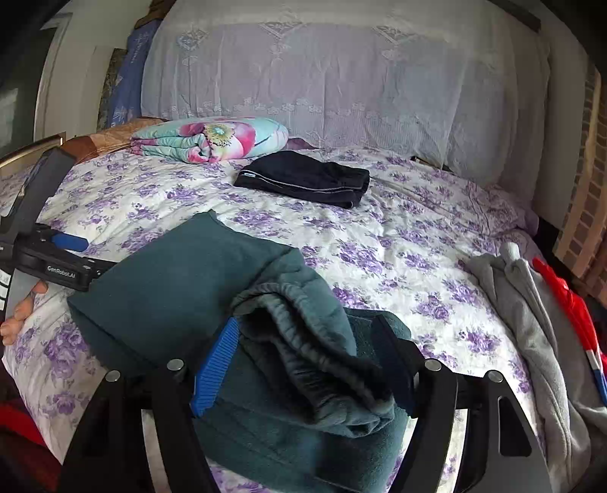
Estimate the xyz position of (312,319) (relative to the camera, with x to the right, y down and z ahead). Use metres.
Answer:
(0.004, 0.032, 0.120)

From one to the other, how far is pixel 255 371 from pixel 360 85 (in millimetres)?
884

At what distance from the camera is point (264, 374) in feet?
0.40

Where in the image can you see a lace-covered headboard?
(340, 75)

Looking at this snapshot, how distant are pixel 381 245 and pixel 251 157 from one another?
0.53 meters

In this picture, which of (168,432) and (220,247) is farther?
(220,247)

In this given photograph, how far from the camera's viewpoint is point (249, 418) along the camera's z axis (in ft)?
0.33

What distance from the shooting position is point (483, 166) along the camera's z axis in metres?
0.60

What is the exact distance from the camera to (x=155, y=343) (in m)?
0.12

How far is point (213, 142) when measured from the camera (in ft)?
1.62

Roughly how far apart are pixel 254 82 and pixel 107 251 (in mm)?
880

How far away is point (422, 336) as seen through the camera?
19.3 cm

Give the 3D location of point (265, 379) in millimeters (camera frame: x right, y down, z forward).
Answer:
(-22, 69, 119)

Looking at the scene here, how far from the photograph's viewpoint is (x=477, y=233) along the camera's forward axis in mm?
524

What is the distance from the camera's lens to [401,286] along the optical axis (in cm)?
26.1

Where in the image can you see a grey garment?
(531, 303)

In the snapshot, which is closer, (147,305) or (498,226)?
(147,305)

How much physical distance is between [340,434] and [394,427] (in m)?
0.03

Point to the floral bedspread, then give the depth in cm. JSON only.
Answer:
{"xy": [398, 242], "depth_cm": 36.2}

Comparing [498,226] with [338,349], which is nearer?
[338,349]
